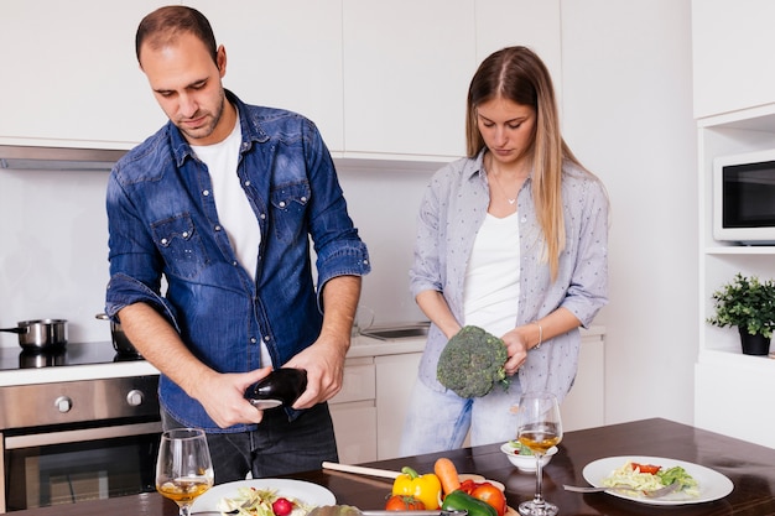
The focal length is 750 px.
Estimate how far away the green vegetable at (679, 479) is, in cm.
126.7
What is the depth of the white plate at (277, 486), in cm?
121.4
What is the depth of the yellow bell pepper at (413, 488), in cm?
116.4
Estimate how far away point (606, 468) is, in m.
1.320
